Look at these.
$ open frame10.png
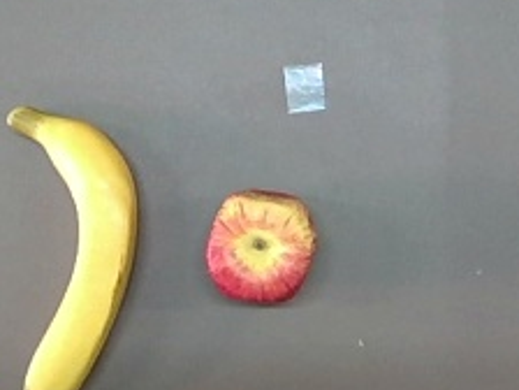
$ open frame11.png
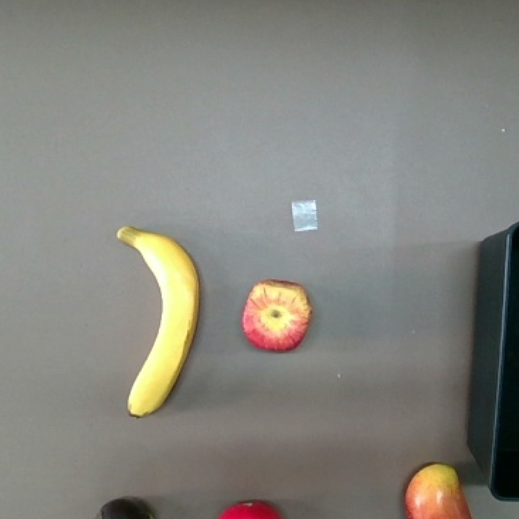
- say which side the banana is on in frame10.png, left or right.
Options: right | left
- left
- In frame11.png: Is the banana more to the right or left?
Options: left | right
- left
